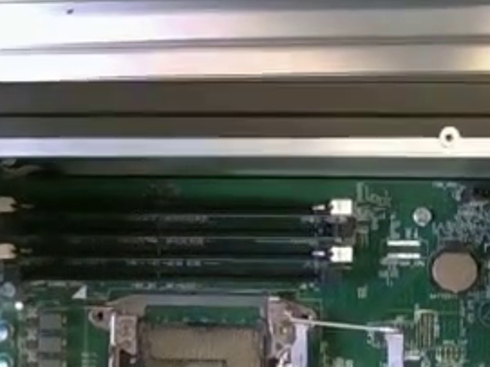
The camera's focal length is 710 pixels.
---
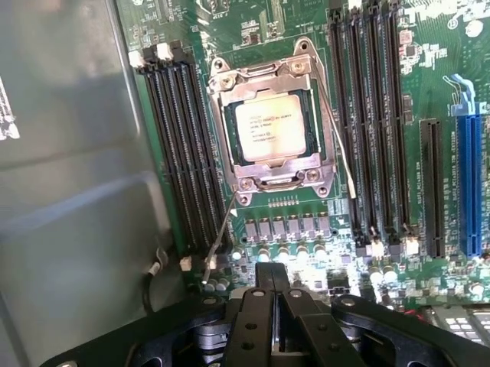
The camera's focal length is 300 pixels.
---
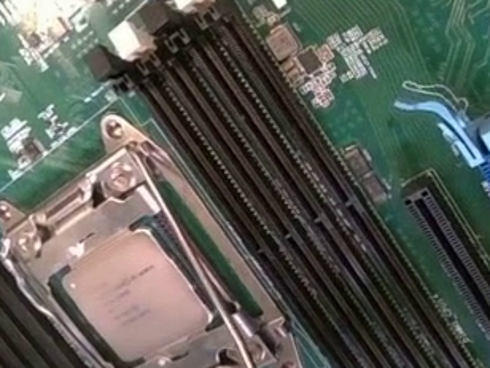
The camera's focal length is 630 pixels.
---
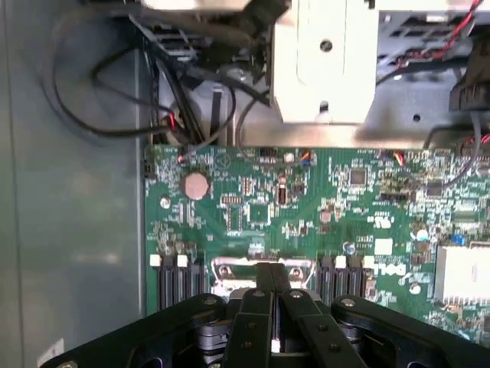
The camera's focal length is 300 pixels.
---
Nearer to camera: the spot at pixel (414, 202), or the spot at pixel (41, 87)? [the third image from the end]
spot at pixel (41, 87)
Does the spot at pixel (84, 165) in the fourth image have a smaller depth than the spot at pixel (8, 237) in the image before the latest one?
Yes.
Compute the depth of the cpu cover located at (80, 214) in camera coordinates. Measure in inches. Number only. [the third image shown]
7.7
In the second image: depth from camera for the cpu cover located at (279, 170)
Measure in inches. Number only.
7.9
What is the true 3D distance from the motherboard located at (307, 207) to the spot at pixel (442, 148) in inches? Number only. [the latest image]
4.3
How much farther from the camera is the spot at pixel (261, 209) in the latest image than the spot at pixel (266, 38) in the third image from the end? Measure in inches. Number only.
1.6
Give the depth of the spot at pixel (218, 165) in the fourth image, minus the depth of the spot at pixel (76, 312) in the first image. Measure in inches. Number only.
-3.4
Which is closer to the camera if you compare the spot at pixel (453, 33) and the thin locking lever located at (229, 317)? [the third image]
spot at pixel (453, 33)
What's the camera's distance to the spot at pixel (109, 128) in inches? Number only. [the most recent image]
7.0
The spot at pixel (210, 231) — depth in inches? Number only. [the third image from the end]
9.0
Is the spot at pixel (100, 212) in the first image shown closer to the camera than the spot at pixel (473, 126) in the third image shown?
No.
